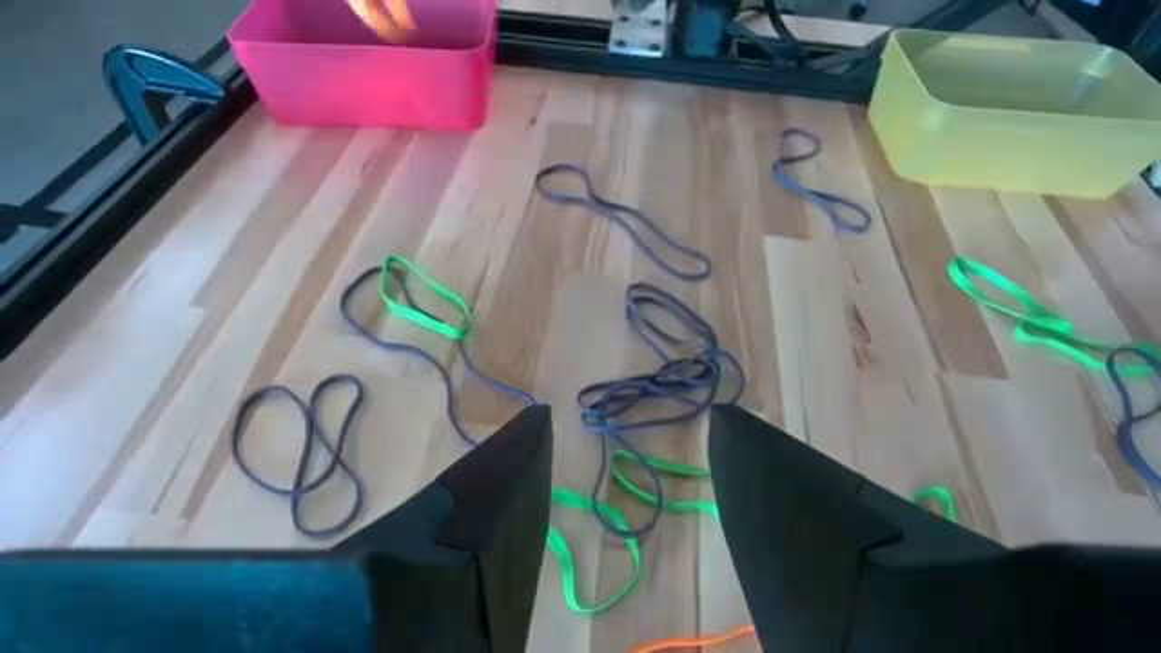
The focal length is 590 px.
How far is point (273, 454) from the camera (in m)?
0.275
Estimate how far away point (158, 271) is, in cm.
34.7
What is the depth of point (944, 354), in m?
0.339
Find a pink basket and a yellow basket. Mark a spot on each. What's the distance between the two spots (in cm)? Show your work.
Pink basket: at (332, 78), depth ≈ 42.2 cm
Yellow basket: at (1005, 115), depth ≈ 39.6 cm
Difference across the image ≈ 47.0 cm
Depth difference = 42.2 - 39.6 = 2.6 cm
Straight-line distance = √(difference across the image² + depth difference²) = √(47.0² + 2.6²) = 47.1 cm
